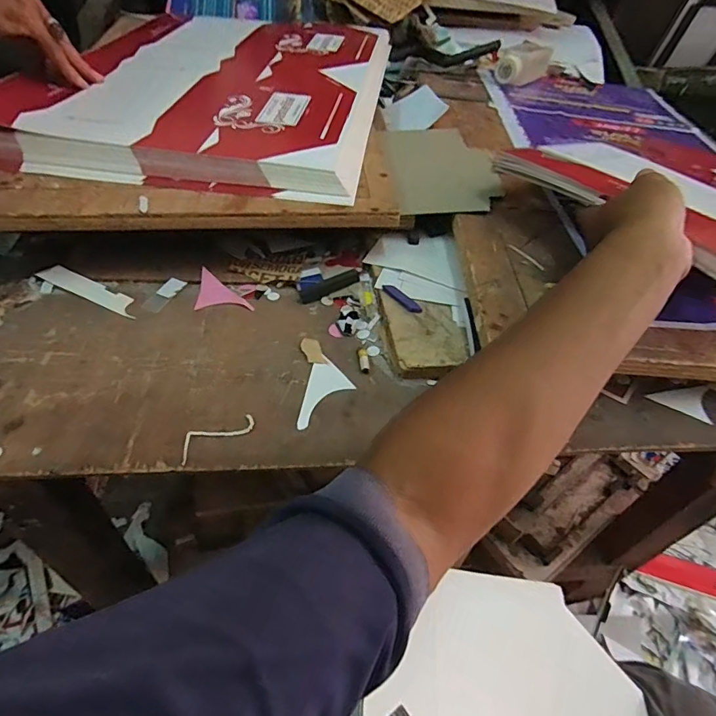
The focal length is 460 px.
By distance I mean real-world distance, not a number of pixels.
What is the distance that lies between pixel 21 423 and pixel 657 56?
1614 mm

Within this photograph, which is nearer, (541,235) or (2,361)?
(2,361)

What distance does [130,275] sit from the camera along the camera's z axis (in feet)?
1.51

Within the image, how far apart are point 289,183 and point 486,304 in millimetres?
225

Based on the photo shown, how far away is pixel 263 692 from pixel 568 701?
39.1 centimetres

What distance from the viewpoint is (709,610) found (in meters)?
0.95

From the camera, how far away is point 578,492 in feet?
2.44

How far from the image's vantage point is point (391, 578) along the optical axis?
22.3 cm

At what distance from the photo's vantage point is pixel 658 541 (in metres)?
0.69

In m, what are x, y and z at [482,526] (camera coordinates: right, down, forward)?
(0.075, 0.101, 0.277)

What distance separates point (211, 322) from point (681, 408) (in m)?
0.41

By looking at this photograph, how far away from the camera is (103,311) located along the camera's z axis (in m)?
0.42

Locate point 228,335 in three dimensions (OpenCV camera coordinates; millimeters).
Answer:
(-116, -20, 415)

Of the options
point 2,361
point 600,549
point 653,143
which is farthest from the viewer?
point 600,549

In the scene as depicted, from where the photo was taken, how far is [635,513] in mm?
682

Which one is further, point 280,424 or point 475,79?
point 475,79

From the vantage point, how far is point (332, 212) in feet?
1.43

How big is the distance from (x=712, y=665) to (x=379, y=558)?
105.9 centimetres

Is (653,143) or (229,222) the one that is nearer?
(229,222)

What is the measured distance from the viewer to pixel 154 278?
0.46 meters

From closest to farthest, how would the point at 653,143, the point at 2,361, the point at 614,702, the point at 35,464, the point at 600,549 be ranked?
the point at 35,464 < the point at 2,361 < the point at 614,702 < the point at 653,143 < the point at 600,549

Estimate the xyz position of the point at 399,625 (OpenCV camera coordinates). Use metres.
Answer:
(0.020, 0.126, 0.217)

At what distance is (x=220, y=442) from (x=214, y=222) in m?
0.21
